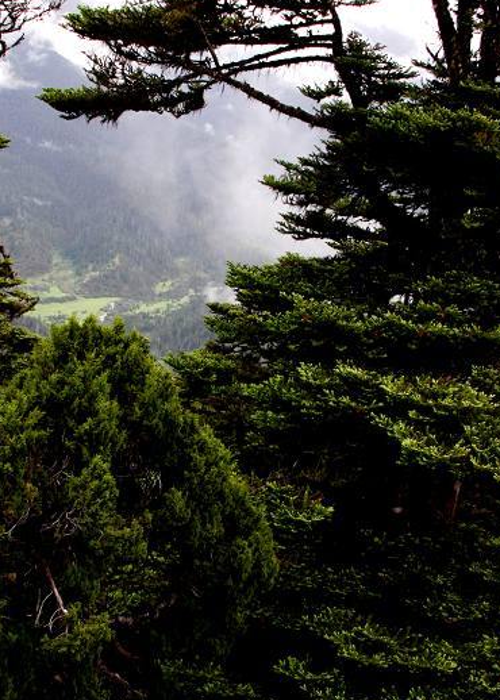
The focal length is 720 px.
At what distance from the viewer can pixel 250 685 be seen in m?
7.51

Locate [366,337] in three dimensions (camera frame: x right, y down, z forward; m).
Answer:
(1.45, -0.18, 8.99)

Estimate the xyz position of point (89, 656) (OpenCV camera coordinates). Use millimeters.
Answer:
(-1250, 2363, 5779)

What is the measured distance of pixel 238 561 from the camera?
262 inches

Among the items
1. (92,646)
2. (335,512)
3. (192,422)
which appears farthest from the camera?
(335,512)

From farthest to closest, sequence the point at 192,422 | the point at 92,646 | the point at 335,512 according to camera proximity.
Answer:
the point at 335,512, the point at 192,422, the point at 92,646

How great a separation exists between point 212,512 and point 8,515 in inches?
70.9

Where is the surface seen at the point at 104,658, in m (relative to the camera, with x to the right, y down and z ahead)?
(-1.37, 2.88, 6.99)

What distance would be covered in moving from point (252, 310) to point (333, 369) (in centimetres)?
278

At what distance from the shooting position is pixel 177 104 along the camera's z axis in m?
10.6

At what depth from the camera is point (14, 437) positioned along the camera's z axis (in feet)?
19.1

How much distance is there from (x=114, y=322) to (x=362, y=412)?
10.4ft

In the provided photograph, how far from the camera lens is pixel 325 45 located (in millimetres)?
10719

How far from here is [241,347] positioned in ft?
38.8

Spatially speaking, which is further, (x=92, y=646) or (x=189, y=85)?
(x=189, y=85)

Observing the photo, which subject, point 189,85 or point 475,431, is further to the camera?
point 189,85

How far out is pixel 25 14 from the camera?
19.2 m

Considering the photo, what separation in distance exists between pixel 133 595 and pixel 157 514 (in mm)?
688

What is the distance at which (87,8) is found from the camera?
9680 mm

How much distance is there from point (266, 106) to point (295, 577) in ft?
22.5

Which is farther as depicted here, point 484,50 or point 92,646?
point 484,50

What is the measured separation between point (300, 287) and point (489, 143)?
10.1ft

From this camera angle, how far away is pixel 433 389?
793 centimetres
